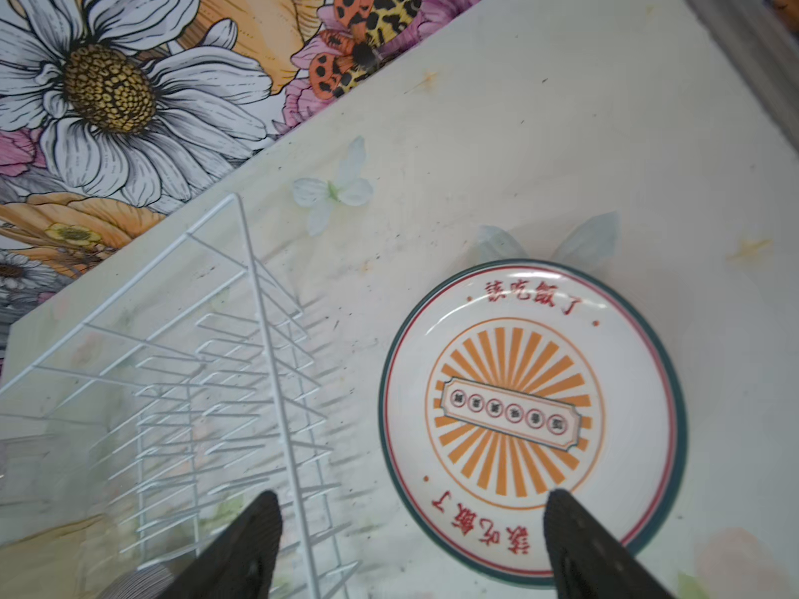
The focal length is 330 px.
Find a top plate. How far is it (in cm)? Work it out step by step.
Position in the image: (530, 394)
Opposite edges: (390, 473), (671, 364)
Size in pixels = √((671 - 390)² + (473 - 364)²) = 301 px
Actual size ≈ 17.7 cm
Depth = focal length · actual size / size in pixels = 330 · 17.7 / 301 = 19.4 cm
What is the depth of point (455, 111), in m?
0.325
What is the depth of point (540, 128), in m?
0.285
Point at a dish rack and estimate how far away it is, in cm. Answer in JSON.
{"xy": [180, 379], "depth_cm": 40.8}
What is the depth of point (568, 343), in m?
0.211
